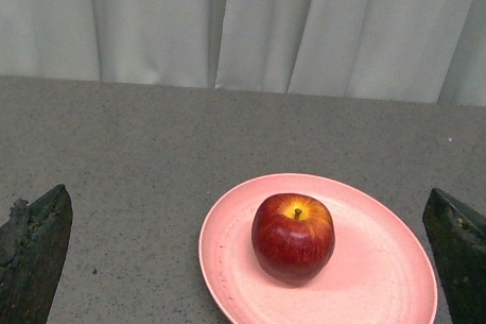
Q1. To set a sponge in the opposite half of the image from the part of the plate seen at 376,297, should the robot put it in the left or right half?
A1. left

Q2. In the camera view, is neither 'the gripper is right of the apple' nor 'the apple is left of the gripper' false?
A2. no

